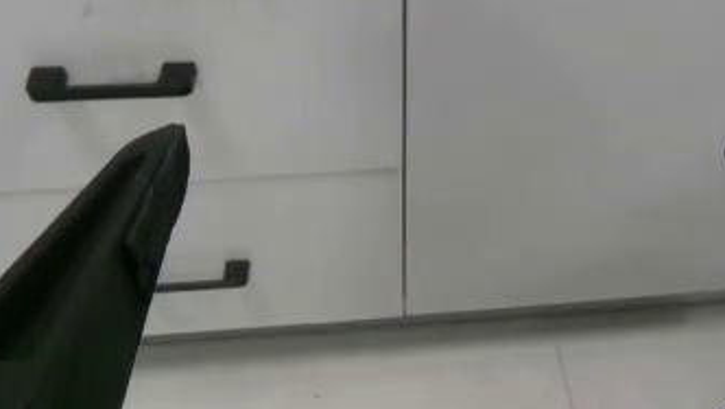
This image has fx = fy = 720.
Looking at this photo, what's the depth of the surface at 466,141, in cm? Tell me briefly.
From the lens, the surface at 466,141 is about 51.7 centimetres away.
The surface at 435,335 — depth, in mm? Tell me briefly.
Along the camera's viewing axis, the surface at 435,335 is 779 millimetres out.
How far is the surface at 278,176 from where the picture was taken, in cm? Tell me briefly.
In this image, the depth of the surface at 278,176 is roughly 53.3 centimetres.
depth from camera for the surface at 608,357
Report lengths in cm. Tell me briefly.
Relative to the camera, the surface at 608,357 sits at a depth of 75.4 centimetres.
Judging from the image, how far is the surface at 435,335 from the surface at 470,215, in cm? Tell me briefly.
The straight-line distance between the surface at 435,335 and the surface at 470,215 is 24.2 centimetres.
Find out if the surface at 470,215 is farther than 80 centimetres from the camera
No.
